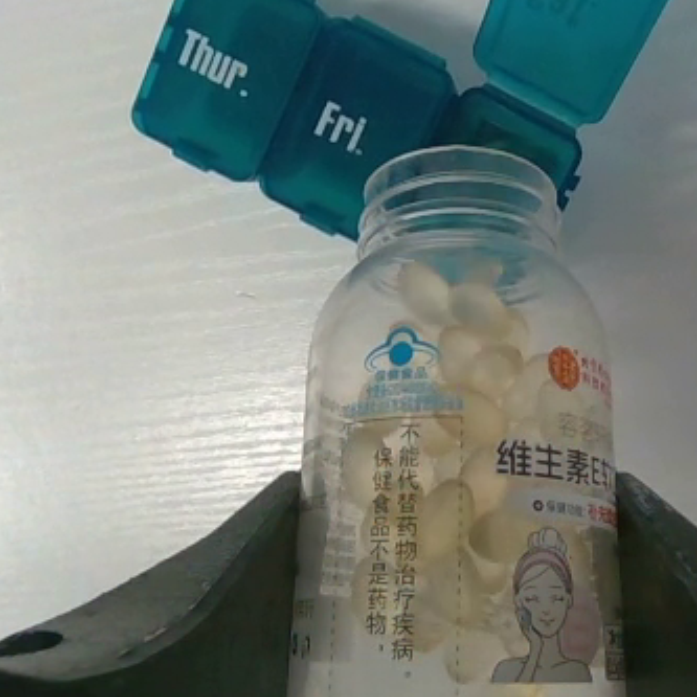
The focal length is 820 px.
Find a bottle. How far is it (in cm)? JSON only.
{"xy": [459, 633], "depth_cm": 10.5}
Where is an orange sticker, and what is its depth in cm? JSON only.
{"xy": [566, 371], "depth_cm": 12.2}
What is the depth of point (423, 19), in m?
0.18
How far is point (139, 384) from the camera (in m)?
0.21
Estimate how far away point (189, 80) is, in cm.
16.4
